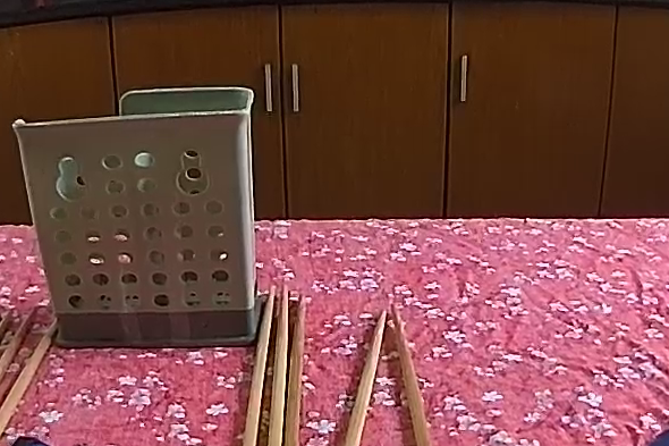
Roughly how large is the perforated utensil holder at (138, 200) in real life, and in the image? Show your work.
Real span: about 16.1 cm
Opposite edges: (133, 91), (138, 347)
Apparent span = sqrt((138 - 133)^2 + (347 - 91)^2) = 256 px
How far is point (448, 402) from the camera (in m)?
0.374
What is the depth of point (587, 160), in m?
1.734
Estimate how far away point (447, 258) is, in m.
0.545
